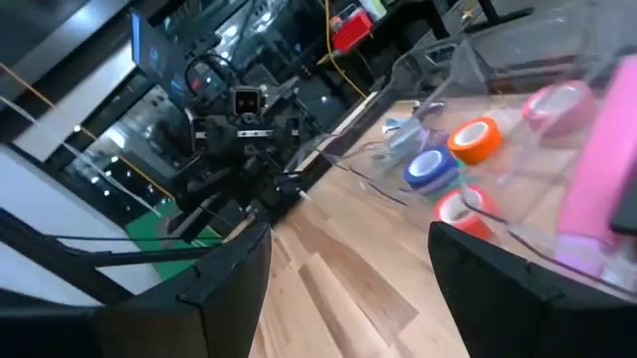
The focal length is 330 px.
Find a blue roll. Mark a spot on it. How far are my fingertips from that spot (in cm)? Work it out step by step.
Where the fingertips would meet: at (354, 235), depth ≈ 10.9 cm
Blue roll: at (430, 167), depth ≈ 38.8 cm
Ahead = object depth − fingertip depth = 38.8 − 10.9 = 27.9 cm
Right of the fingertips ≈ 11.8 cm
Down from the fingertips ≈ -3.3 cm
Straight-line distance = √(ahead² + right² + down²) = √(27.9² + 11.8² + (-3.3)²) = 30.5 cm
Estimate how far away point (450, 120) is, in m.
0.54
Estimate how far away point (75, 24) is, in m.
2.59
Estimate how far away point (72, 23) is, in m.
2.58
